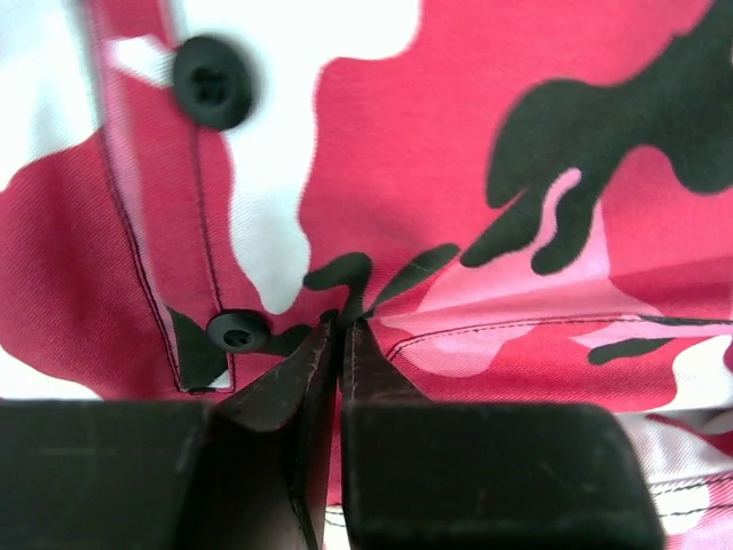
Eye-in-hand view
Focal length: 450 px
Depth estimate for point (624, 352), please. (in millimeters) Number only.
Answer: 151
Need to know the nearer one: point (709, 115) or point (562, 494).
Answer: point (562, 494)
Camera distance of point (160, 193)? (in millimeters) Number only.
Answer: 120
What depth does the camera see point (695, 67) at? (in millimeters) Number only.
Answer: 101
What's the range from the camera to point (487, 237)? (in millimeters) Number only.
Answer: 126
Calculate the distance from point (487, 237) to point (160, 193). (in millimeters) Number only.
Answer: 90
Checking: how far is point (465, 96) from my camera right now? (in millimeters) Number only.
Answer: 108
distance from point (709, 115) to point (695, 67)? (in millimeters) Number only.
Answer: 12
